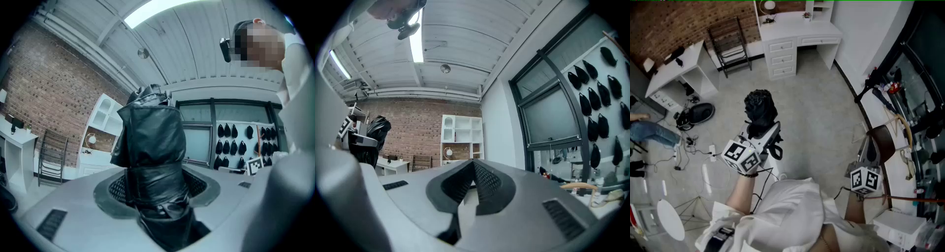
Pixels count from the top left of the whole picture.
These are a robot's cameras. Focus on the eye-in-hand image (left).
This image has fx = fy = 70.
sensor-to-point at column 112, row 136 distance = 156.8 centimetres.
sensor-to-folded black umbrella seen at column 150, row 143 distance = 7.9 centimetres.
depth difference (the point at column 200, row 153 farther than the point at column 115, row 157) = 109.6 centimetres.
